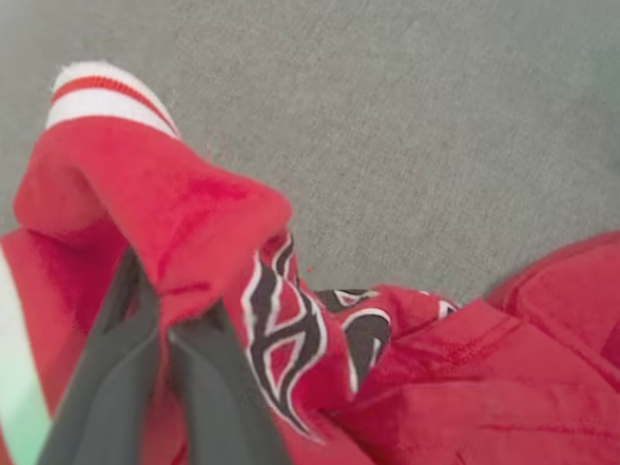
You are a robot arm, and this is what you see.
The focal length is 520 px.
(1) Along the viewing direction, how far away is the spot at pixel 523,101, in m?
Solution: Maybe 0.321 metres.
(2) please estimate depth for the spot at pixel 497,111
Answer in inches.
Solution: 12.4 inches.
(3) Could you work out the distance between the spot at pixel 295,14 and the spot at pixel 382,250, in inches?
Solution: Estimated: 6.2 inches.
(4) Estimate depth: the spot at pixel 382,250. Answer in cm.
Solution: It's about 26.8 centimetres away.
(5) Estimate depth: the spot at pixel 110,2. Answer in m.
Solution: I'd estimate 0.309 metres.
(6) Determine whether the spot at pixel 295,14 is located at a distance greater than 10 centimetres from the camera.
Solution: yep
